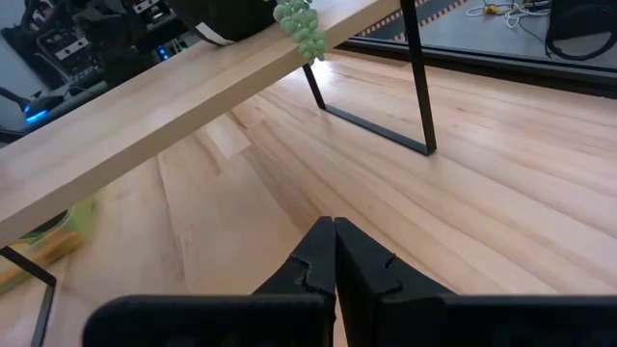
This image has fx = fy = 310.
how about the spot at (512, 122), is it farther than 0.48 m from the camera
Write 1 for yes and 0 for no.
0
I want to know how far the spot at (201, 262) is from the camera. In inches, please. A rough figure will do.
11 in from the camera.
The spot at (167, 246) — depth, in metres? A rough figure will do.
The depth is 0.33 m.
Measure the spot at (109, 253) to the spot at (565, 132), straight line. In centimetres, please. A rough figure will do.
47 cm
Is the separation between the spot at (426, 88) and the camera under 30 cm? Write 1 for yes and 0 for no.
1
